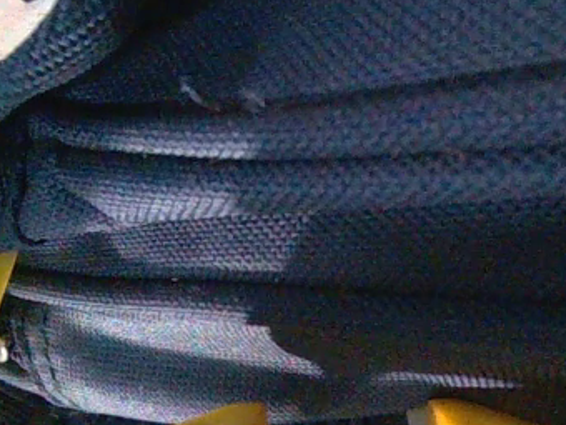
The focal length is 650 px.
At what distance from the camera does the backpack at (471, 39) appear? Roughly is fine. 2 inches
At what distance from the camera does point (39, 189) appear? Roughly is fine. 4 inches
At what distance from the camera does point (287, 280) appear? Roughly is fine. 3 inches
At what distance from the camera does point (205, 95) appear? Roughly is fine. 3 inches
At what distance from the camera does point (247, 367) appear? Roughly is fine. 4 inches
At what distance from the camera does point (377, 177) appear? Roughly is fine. 3 inches
